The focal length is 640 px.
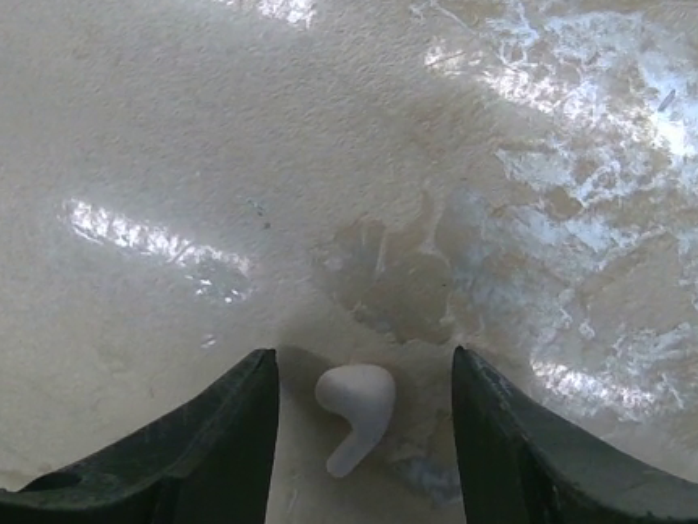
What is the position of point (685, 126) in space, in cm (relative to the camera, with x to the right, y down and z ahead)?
(7.2, -2.9, 13.5)

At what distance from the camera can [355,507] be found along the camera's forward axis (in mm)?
161

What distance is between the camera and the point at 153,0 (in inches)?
5.63

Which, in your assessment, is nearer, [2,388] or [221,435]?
[221,435]

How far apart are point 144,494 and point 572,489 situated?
0.148 feet

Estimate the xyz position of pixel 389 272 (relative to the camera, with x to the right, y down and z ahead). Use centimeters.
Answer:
(0.9, 0.3, 14.8)

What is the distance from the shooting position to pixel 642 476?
74 millimetres

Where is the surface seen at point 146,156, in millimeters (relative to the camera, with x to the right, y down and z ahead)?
(-47, -24, 150)

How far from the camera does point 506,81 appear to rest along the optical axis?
13.7cm

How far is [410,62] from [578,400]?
87 millimetres

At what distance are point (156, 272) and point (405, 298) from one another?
6.0 centimetres

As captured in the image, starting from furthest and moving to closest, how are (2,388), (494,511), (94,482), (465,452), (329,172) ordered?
(2,388)
(329,172)
(465,452)
(494,511)
(94,482)

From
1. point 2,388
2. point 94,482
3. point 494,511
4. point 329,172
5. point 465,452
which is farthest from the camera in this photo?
point 2,388

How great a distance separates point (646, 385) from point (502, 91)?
76 mm

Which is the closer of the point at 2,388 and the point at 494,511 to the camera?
the point at 494,511

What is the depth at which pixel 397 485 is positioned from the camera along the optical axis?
0.520 feet

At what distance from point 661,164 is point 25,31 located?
14.5 centimetres

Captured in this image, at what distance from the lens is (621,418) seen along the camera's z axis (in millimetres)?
148

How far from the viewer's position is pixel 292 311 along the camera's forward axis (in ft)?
0.501

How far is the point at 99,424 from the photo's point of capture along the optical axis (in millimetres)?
165

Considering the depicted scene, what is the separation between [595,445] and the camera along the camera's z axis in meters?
0.087

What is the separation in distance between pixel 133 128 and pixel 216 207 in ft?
0.085

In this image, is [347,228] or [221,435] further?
[347,228]
